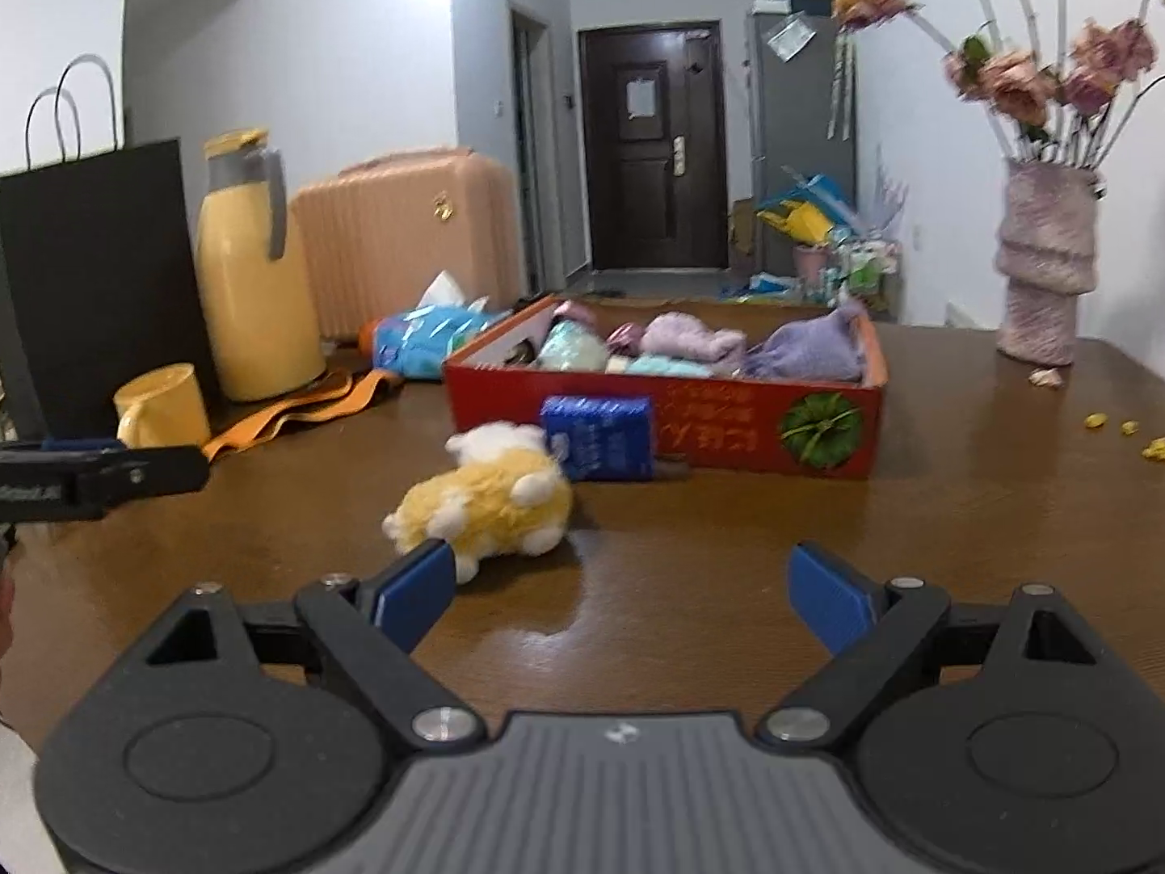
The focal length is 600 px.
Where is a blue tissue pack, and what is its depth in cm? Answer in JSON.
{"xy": [599, 433], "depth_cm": 40.1}
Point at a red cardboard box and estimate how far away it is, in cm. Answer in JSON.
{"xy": [704, 422], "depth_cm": 41.0}
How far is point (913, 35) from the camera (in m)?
1.556
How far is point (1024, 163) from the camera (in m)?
0.525
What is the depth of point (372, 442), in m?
0.494
